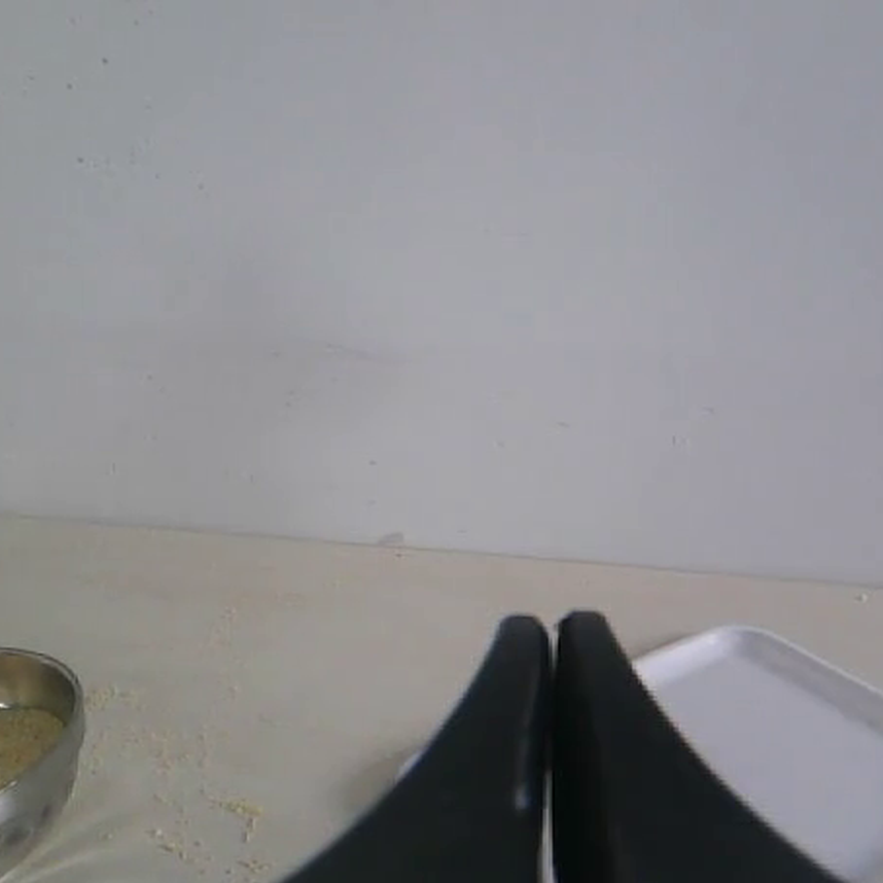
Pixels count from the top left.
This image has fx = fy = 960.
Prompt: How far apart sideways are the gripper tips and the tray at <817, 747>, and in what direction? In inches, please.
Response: Something like 5.5 inches to the right.

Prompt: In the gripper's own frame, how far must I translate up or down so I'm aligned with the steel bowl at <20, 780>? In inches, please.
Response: Shift 7.3 inches down.

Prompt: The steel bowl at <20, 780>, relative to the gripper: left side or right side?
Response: Left, I think.

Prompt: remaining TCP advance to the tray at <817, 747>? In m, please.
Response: 0.315 metres in the pointing direction.

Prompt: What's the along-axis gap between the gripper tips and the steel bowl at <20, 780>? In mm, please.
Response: 200 millimetres forward.

